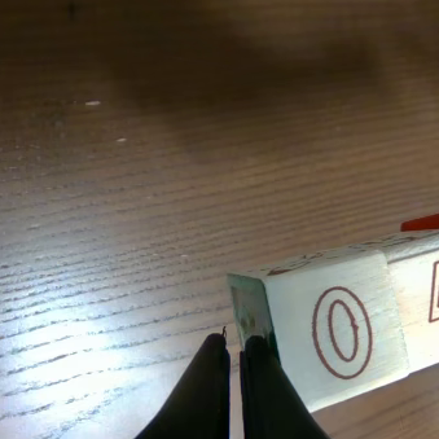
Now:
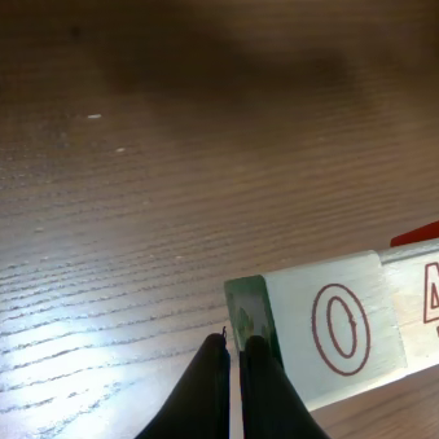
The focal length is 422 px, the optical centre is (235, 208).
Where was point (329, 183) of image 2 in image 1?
[346, 176]
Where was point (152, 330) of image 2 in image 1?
[155, 333]
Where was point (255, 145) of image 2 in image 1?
[267, 135]
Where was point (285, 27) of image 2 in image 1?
[301, 6]
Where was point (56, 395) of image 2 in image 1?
[53, 401]
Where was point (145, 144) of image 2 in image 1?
[148, 134]
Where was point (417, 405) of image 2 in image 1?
[431, 408]
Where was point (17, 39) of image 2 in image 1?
[6, 17]
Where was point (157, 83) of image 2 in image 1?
[161, 67]
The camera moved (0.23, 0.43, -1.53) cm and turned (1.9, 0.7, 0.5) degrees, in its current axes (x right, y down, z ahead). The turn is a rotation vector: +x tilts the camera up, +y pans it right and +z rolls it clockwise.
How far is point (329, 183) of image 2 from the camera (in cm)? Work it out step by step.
Match in image 1: (346, 176)
Lens distortion: small
Without the rotation = (346, 176) rotated by (-1.9, -0.7, -0.5) degrees = (340, 189)
Shift in x = 340 - 329 = 11 px
Pixels from centre = 340 - 235 = 105 px
Depth = (focal length * move right - pixels from centre * move ahead) / shift = (422 * 0.23 - 105 * (-1.53)) / 11 = (97.06 - (-160.65)) / 11 = 257.71 / 11 = 23.4 cm
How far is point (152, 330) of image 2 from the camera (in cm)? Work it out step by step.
Match in image 1: (155, 333)
Lens distortion: small
Without the rotation = (155, 333) rotated by (-1.9, -0.7, -0.5) degrees = (150, 349)
Shift in y = 349 - 330 = 19 px
Pixels from centre = 349 - 208 = 141 px
Depth = (focal length * move down - pixels from centre * move ahead) / shift = (422 * 0.43 - 141 * (-1.53)) / 19 = (181.46 - (-215.73)) / 19 = 397.19 / 19 = 20.9 cm
